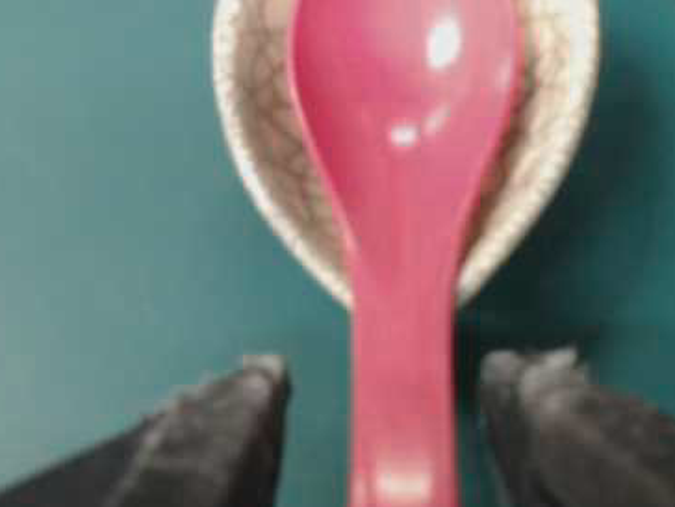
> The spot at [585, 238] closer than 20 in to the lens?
yes
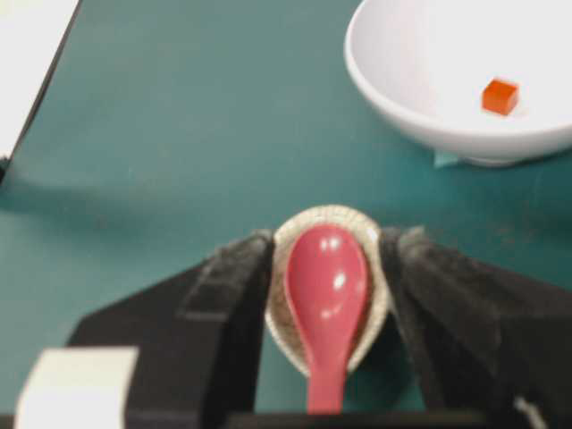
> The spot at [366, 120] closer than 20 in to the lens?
yes
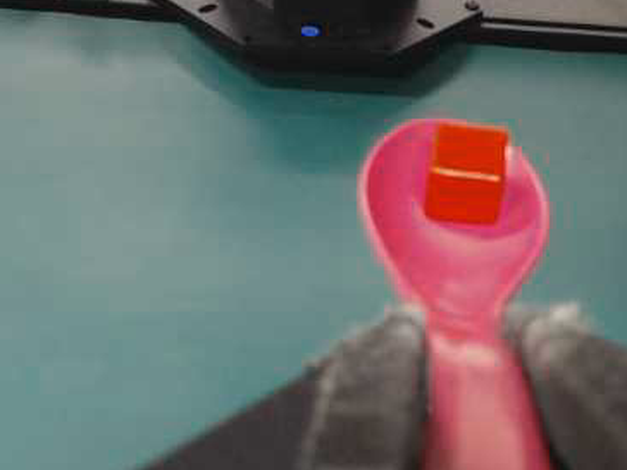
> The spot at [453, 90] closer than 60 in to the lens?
yes
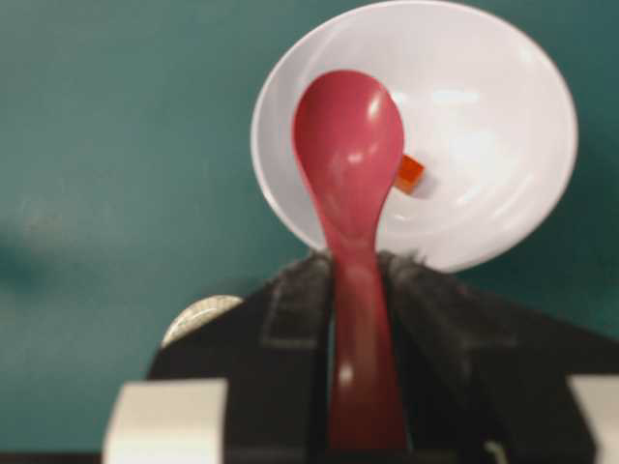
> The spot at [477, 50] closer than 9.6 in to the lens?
no
